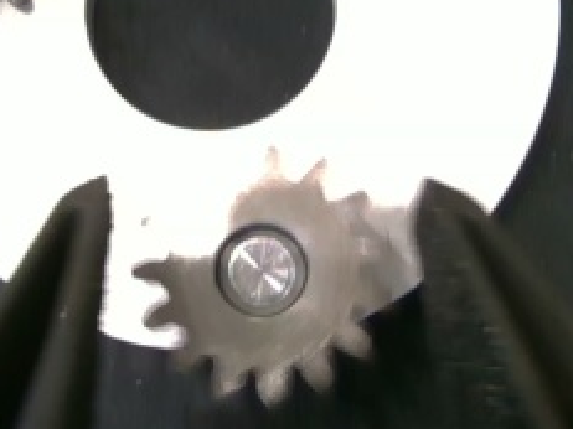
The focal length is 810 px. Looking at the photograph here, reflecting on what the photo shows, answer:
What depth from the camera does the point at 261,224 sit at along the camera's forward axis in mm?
127

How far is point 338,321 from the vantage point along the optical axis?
0.407 ft

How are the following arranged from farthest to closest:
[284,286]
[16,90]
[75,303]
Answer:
[16,90]
[284,286]
[75,303]

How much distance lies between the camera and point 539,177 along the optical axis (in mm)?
176

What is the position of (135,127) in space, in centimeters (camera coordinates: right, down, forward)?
(-3.2, -1.8, 16.6)

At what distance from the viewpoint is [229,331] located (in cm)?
12.3

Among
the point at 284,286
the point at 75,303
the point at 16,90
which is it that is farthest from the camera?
the point at 16,90

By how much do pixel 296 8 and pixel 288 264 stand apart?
0.238ft

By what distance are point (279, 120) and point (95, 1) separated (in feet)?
0.16

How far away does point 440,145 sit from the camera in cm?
16.8

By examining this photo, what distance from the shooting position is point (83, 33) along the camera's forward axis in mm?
167

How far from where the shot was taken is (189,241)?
12.6 cm

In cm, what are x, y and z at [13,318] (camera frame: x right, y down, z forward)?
(-3.1, 1.2, 8.8)

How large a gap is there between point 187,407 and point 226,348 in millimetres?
51

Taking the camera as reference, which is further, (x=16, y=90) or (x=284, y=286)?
(x=16, y=90)

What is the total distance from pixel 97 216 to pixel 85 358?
2.8cm

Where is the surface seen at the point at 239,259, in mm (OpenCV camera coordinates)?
(-8, 7, 127)

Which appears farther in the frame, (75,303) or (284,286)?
(284,286)

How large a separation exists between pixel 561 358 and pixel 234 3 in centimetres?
11.2

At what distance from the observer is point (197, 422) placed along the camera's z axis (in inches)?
6.61

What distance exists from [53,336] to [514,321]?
0.06m

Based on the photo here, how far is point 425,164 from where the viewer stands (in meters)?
0.17
